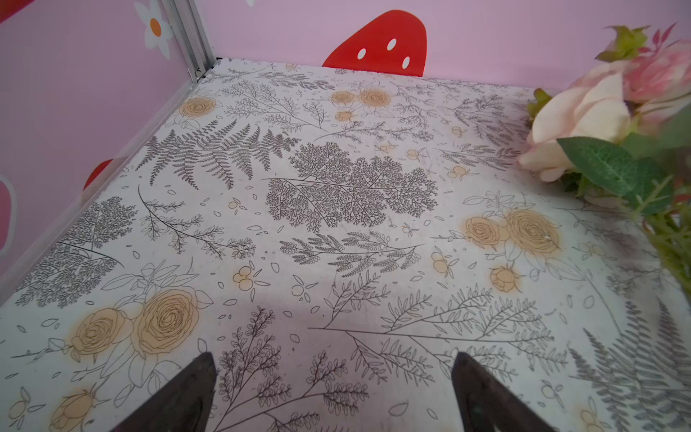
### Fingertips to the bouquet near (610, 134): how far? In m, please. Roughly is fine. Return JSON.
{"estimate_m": 0.23}

